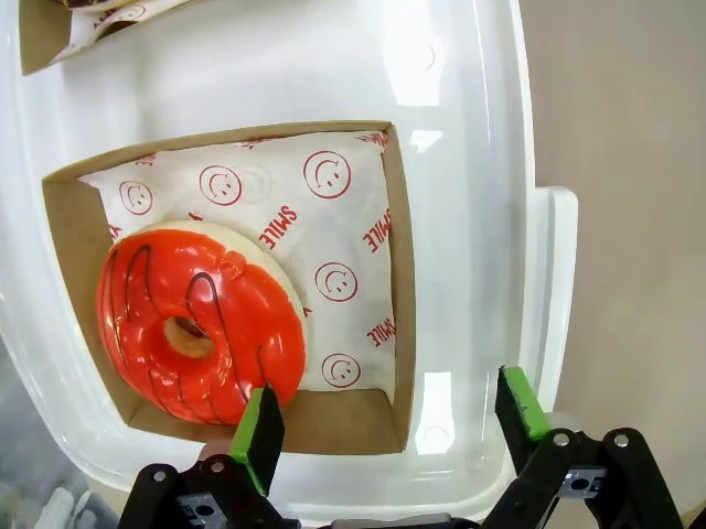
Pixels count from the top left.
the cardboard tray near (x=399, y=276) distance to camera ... 15.3 centimeters
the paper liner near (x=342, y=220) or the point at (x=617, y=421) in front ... The paper liner near (x=342, y=220)
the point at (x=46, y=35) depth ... 11.1 centimeters
